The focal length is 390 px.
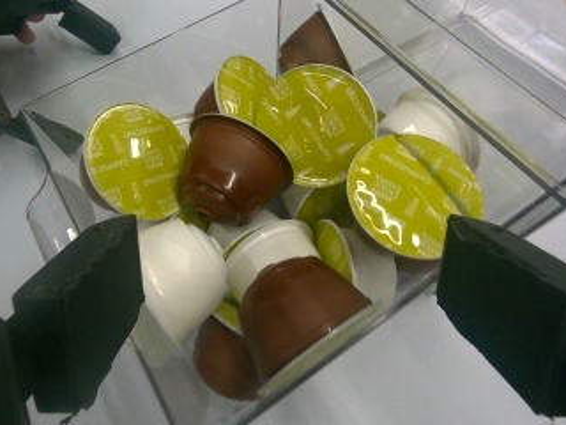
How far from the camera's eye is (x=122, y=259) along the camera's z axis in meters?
0.082

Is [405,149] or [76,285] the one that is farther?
[405,149]

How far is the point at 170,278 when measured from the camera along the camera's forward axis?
0.133 meters

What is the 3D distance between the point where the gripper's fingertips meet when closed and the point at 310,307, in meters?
0.025

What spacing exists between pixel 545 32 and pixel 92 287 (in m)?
0.383

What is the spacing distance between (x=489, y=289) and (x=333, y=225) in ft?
0.334

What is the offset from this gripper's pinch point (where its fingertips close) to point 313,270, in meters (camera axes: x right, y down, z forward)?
(0.010, 0.013, 0.019)

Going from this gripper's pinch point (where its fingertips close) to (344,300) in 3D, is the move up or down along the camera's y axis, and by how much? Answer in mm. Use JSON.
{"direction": "down", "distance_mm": 21}

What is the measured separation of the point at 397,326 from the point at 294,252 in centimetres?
8.3

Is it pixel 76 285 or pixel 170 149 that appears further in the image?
pixel 170 149

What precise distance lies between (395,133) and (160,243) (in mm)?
111

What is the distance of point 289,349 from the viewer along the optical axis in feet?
0.374

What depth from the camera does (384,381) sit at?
0.199 meters

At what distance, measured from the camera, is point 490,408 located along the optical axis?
196 mm

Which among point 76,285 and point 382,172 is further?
point 382,172

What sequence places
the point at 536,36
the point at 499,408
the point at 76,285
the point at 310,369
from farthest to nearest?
1. the point at 536,36
2. the point at 499,408
3. the point at 310,369
4. the point at 76,285

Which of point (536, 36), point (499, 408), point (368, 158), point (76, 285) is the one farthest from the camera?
point (536, 36)

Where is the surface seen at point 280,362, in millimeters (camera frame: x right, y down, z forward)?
(-1, 44, 114)

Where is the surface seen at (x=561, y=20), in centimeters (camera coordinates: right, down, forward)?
(22.5, -15.6, 32.6)

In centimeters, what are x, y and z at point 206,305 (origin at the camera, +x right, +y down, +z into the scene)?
(-2.9, 3.5, 14.2)

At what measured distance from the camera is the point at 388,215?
14.8 cm

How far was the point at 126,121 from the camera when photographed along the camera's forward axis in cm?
16.0

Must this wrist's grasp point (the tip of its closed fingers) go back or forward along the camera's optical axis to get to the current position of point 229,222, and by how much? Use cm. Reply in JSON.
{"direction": "forward", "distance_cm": 5.0}

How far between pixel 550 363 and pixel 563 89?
296 mm

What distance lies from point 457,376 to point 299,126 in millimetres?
149

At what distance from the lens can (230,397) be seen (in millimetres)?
163

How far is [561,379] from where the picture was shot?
0.226 ft
